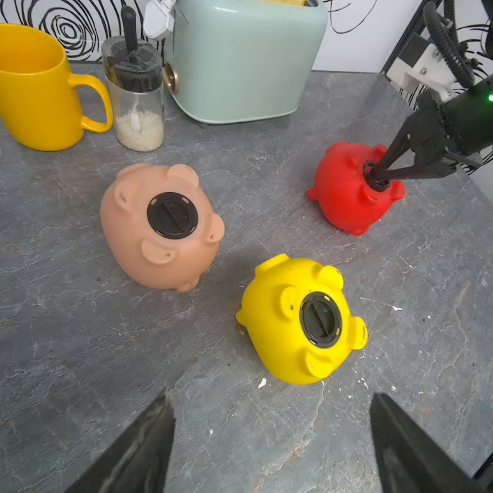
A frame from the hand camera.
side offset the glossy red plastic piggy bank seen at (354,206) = right: 11.1 centimetres
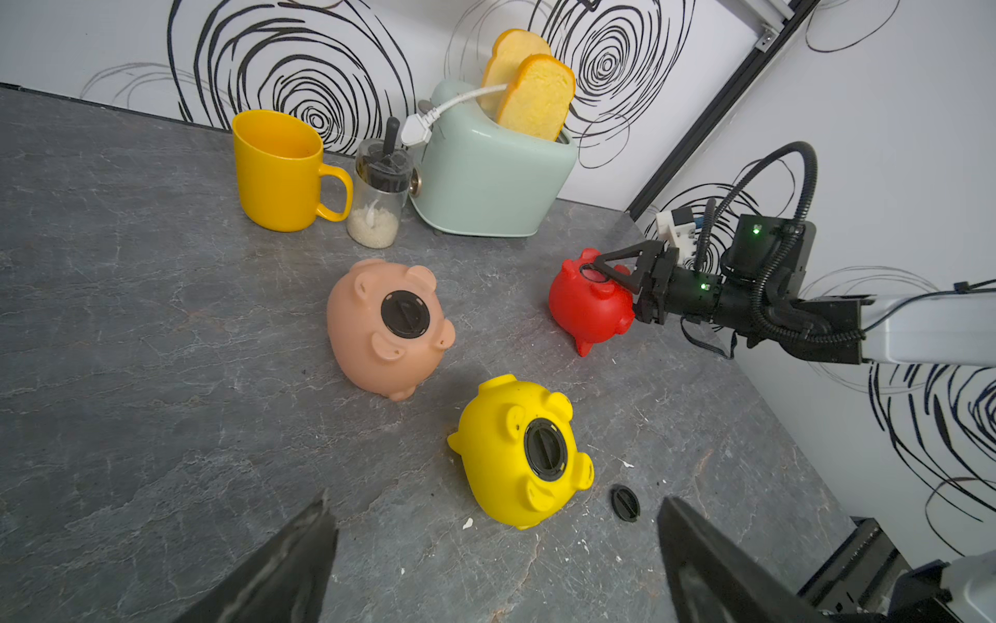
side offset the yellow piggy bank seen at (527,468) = right: 2.5 centimetres
